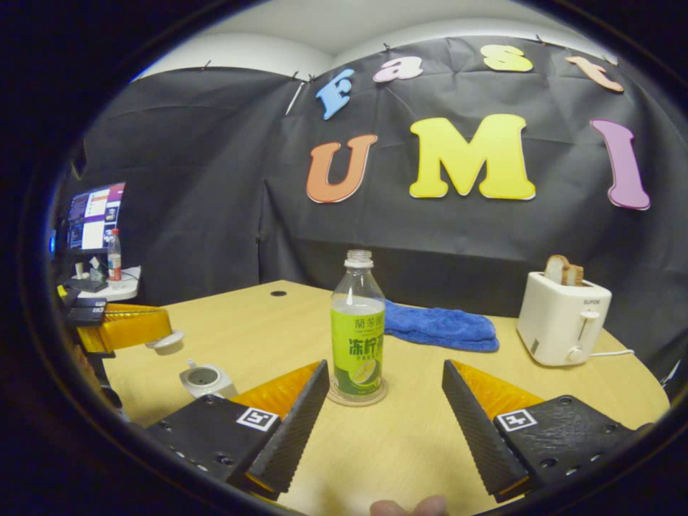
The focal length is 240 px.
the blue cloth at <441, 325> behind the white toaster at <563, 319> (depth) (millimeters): 227
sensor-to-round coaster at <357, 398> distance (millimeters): 253
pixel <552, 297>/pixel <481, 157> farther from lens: pixel <481, 157>
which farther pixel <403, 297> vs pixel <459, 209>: pixel <403, 297>
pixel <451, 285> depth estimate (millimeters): 588
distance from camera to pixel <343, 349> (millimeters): 251
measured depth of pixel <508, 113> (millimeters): 430
